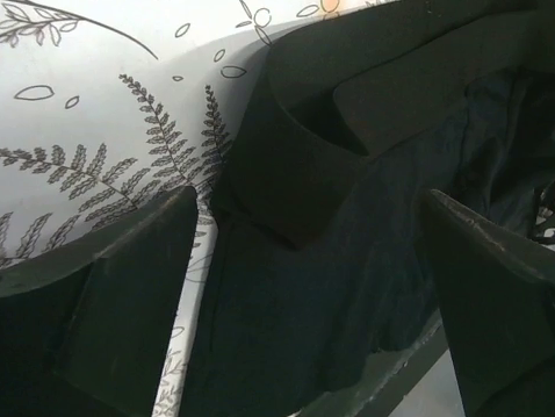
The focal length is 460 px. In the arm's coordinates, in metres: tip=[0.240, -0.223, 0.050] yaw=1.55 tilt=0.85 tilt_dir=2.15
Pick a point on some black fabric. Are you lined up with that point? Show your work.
Black fabric: pixel (329, 169)
Spot straight below the gripper: (307, 198)
Gap right in the picture ≈ 0.000 m
Gap up in the picture ≈ 0.015 m
Picture right, in the arm's axes = (cos(yaw), sin(yaw)) = (cos(1.55), sin(1.55)) = (0.021, 1.000)
Picture up, in the arm's axes = (-sin(yaw), cos(yaw)) = (-1.000, 0.021)
Move = gap right * picture right + gap up * picture up = 0.000 * (0.021, 1.000) + 0.015 * (-1.000, 0.021) = (-0.015, 0.000) m
Target = tip + move = (0.240, -0.223) + (-0.015, 0.000) = (0.225, -0.223) m
Length of the move = sqrt((-0.015)^2 + 0.000^2) = 0.015 m
Lined up (within 0.02 m)? 0.015 < 0.02, so yes
